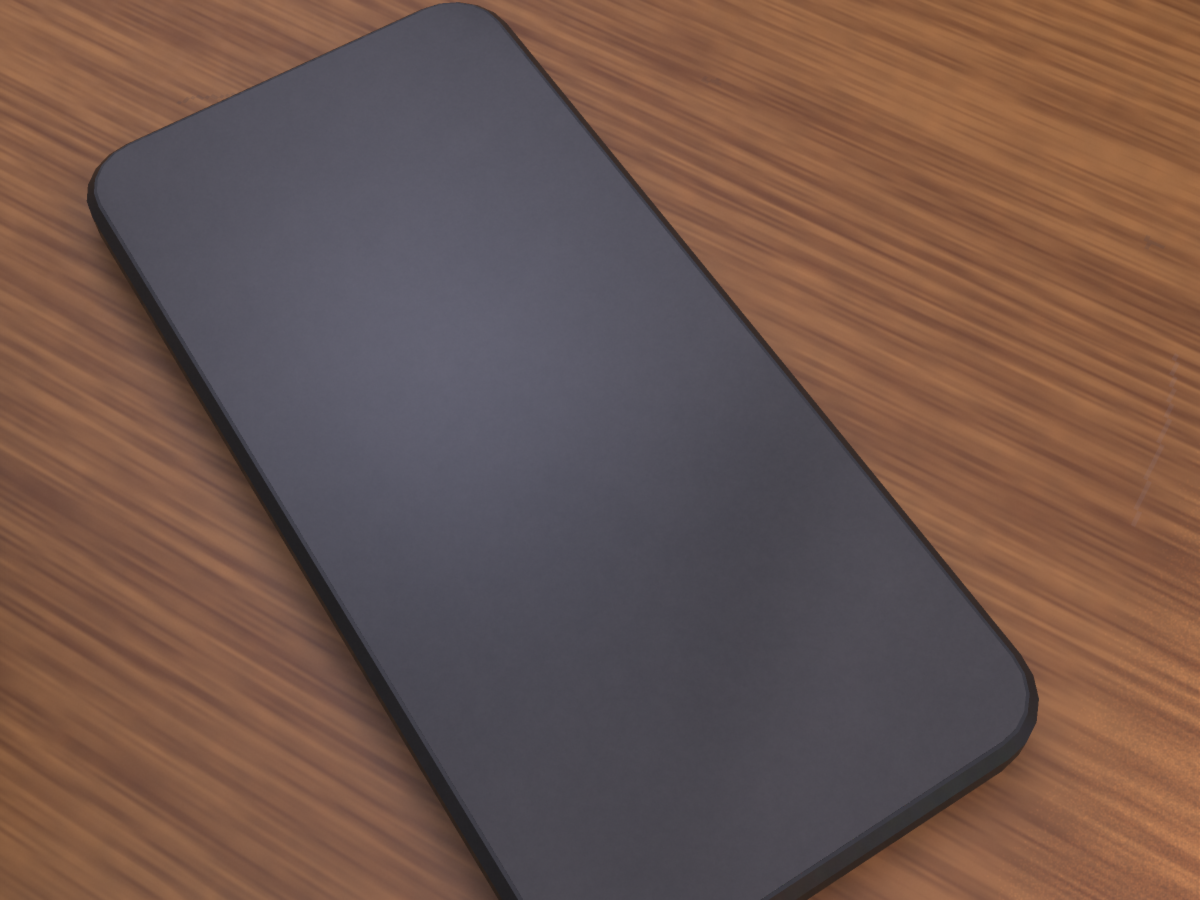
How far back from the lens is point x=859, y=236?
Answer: 10.2 inches
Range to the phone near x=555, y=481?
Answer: 9.0 inches
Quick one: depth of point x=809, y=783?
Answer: 8.2 inches
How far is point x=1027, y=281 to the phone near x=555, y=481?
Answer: 3.2 inches
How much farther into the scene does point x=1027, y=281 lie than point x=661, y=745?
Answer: 1.8 inches
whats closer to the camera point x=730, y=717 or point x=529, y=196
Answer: point x=730, y=717
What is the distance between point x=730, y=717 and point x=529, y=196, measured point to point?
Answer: 3.5 inches
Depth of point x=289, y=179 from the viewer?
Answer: 10.1 inches
